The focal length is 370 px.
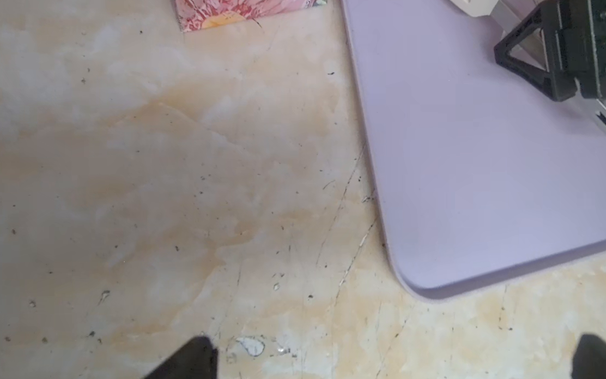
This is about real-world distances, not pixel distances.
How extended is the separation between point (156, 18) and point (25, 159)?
11.1cm

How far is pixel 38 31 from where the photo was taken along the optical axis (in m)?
0.267

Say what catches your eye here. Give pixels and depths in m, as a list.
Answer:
- lilac tray (485, 194): 0.275 m

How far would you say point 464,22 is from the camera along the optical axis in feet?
0.995

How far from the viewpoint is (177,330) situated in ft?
0.797

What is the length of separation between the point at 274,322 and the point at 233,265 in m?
0.042

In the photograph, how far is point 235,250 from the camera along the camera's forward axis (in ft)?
0.832

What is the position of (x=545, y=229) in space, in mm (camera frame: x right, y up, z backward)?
(201, -33, -274)

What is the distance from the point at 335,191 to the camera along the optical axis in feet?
0.874

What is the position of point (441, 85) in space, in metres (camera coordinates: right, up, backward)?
(0.117, 0.082, -0.289)

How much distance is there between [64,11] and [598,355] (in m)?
0.325

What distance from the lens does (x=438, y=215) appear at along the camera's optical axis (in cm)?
26.8

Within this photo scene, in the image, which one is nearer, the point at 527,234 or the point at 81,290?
the point at 81,290

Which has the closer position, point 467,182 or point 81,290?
point 81,290

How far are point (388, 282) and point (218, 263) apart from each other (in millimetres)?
111

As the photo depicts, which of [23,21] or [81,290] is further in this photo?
[23,21]

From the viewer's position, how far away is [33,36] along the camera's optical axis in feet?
0.874

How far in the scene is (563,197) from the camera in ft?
0.922
